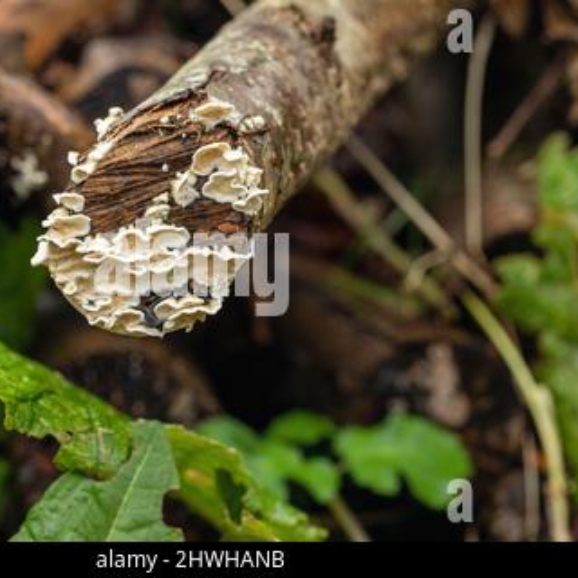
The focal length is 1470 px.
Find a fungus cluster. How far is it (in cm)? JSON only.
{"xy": [154, 244], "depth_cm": 40.9}
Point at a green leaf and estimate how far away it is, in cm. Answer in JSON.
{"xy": [111, 499], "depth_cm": 46.3}
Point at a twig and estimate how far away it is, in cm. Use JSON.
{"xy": [537, 412], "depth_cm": 61.1}
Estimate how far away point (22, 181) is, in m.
0.59
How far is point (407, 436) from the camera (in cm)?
60.5
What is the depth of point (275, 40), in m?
0.49
